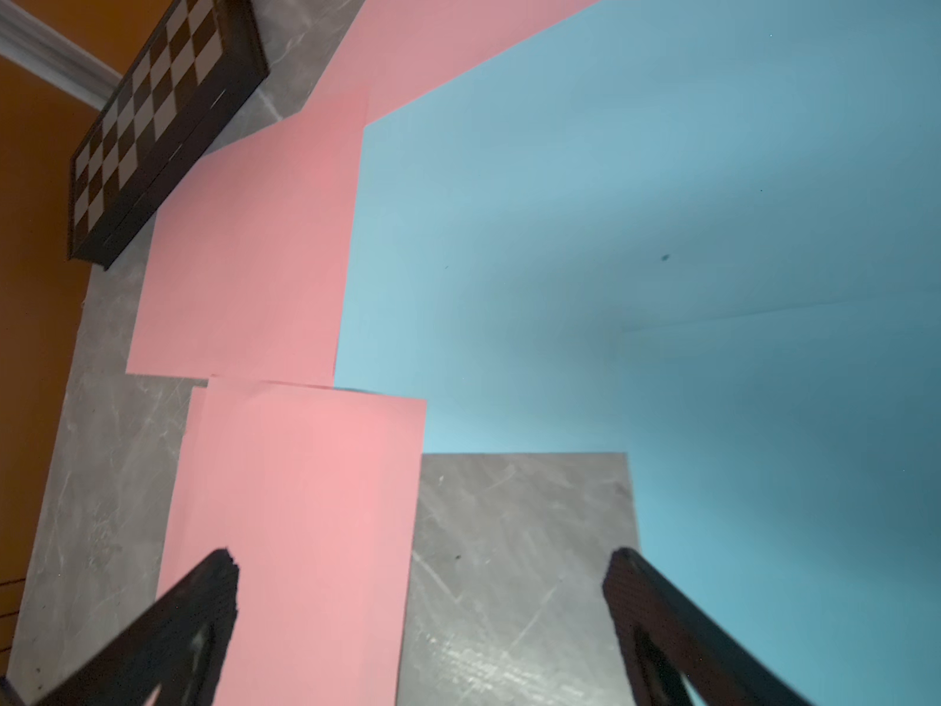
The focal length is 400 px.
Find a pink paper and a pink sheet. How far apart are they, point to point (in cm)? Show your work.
Pink paper: at (247, 260), depth: about 33.3 cm
Pink sheet: at (412, 45), depth: about 27.5 cm
Difference across the image: about 19.0 cm
Depth difference = 33.3 - 27.5 = 5.8 cm
Total distance = sqrt(difference across the image^2 + depth difference^2) = sqrt(19.0^2 + 5.8^2) = 19.9 cm
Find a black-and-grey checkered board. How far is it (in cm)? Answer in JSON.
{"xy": [184, 50], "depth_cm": 38.4}
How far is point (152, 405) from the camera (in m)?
0.374
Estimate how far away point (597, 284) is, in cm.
18.2
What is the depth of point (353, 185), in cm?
28.1
